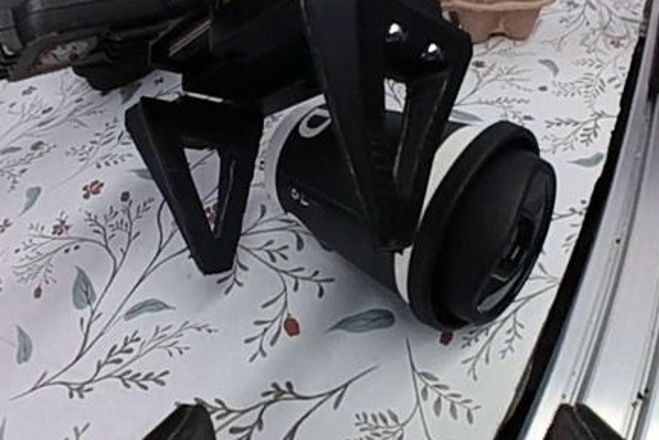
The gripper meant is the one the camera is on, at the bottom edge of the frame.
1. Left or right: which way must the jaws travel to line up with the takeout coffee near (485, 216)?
right
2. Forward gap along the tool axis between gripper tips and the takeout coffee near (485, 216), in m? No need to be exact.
about 0.09 m
